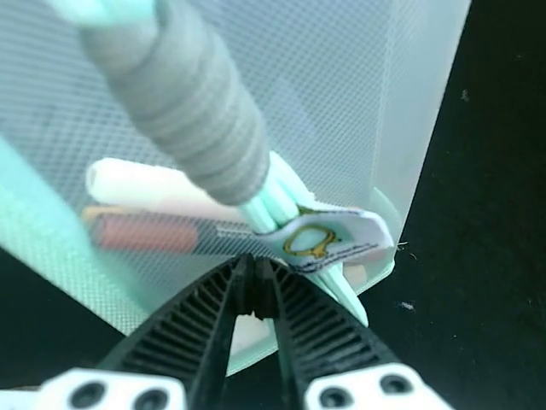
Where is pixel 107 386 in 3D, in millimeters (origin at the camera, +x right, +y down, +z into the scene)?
(-31, 35, 74)

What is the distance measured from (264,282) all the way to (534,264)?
0.189 metres

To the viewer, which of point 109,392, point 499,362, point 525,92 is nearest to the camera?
point 109,392

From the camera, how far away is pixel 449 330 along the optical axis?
0.219 m

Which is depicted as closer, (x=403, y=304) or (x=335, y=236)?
(x=335, y=236)

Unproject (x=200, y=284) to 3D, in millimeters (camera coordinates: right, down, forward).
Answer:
(-20, 25, 114)

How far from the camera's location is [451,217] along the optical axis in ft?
0.822

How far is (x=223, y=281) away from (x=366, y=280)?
5.62 inches

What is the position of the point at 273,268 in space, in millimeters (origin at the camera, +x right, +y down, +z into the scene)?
(1, 22, 123)

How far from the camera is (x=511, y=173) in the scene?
0.840ft

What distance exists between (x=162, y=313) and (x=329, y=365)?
4.4cm

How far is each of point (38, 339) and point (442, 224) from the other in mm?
284

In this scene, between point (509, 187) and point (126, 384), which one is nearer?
point (126, 384)

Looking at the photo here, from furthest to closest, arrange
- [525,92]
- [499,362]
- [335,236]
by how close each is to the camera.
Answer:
[525,92], [499,362], [335,236]

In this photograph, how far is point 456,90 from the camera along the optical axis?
298 millimetres

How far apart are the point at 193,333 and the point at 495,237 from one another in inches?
8.33

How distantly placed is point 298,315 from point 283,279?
0.018 m

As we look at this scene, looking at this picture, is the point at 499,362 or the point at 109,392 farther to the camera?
the point at 499,362

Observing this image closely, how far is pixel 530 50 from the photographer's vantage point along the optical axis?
0.987ft

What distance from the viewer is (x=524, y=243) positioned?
0.763 ft

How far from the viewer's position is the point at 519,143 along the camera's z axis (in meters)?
0.265

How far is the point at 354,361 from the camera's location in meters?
0.083

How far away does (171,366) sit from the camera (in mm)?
88
